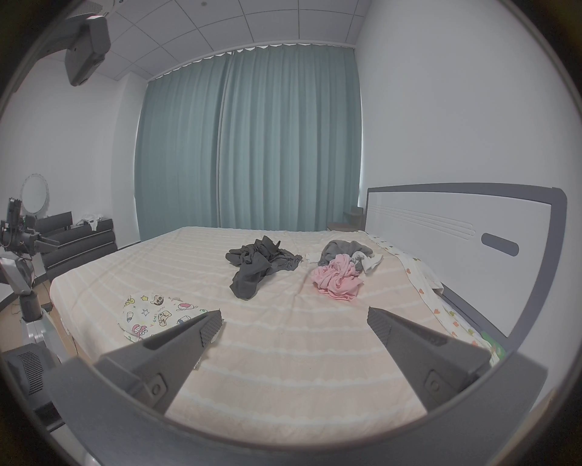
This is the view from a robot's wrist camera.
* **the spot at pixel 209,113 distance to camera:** 5.2 ft
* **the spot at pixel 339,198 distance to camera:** 5.9 ft
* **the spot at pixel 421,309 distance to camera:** 1.3 ft
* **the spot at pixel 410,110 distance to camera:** 2.2 ft
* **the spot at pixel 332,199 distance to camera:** 6.0 ft
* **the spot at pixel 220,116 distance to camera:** 5.2 ft
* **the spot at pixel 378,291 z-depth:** 1.7 ft
